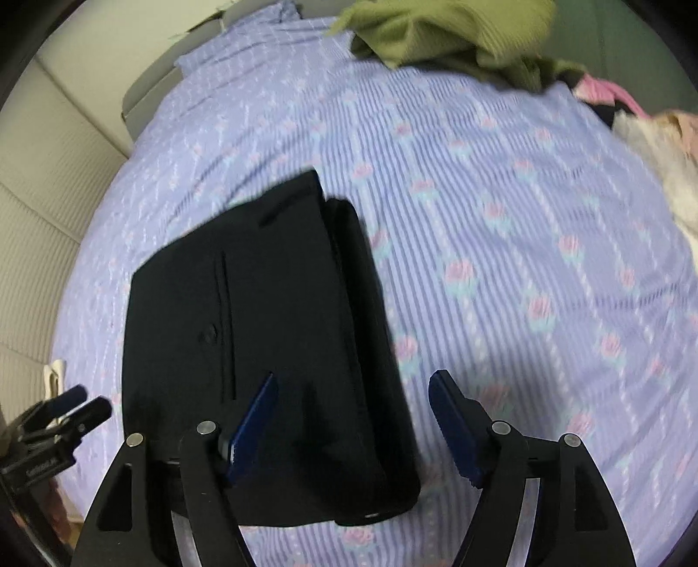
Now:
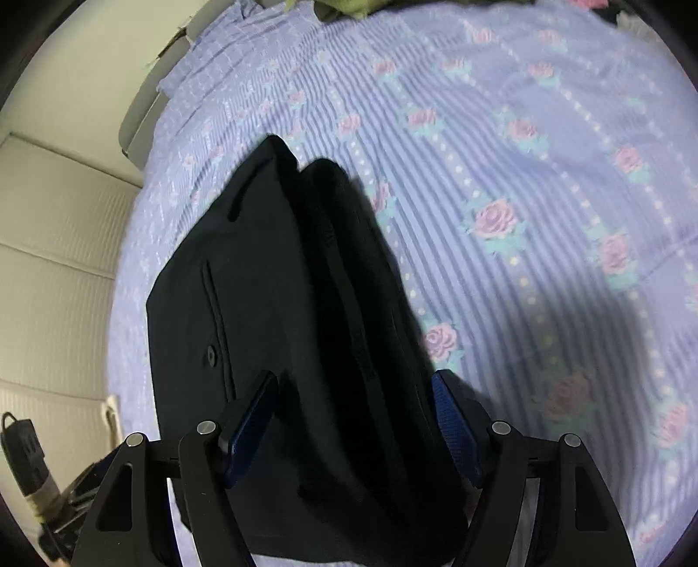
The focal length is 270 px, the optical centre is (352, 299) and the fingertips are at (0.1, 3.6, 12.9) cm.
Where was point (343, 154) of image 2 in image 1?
[354, 195]
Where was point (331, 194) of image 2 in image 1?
[344, 228]
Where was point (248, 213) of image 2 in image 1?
[283, 226]
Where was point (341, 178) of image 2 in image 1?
[353, 216]
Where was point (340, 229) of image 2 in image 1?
[346, 255]
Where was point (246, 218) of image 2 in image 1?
[280, 229]
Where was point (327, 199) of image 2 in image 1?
[341, 231]
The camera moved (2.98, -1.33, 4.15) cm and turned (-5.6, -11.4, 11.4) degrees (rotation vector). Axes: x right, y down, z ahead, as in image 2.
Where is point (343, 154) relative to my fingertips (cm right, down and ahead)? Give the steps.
Match in image 1: (354, 195)
Lens distortion: noticeable, but triangulation still works here
Corrected for the turn = (354, 195) rotated by (5.6, 11.4, -11.4) degrees = (385, 158)
Shift in x = 385 - 343 = 42 px
Pixels from centre = 385 - 352 = 33 px
Depth = (focal length * move right - pixels from centre * move ahead) / shift = (270 * 2.98 - 33 * 4.15) / 42 = (804.6 - 136.95) / 42 = 667.65 / 42 = 15.9 cm
Right of the camera ~ -0.5 cm
Down from the camera ~ -9.5 cm
Offset = (right, down, depth) - fingertips = (-0.5, -9.5, 15.9) - (0.1, 3.6, 12.9) = (-0.6, -13.1, 3.0) cm
Is that point where the fingertips would close? no
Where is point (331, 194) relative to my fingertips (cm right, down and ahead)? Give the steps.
Match in image 1: (344, 228)
Lens distortion: small
Corrected for the turn = (344, 228) rotated by (5.6, 11.4, -11.4) degrees = (381, 196)
Shift in x = 381 - 331 = 50 px
Pixels from centre = 381 - 352 = 29 px
Depth = (focal length * move right - pixels from centre * move ahead) / shift = (270 * 2.98 - 29 * 4.15) / 50 = (804.6 - 120.35) / 50 = 684.25 / 50 = 13.7 cm
Right of the camera ~ -1.1 cm
Down from the camera ~ -5.6 cm
Offset = (right, down, depth) - fingertips = (-1.1, -5.6, 13.7) - (0.1, 3.6, 12.9) = (-1.2, -9.2, 0.8) cm
Is that point where the fingertips would close? no
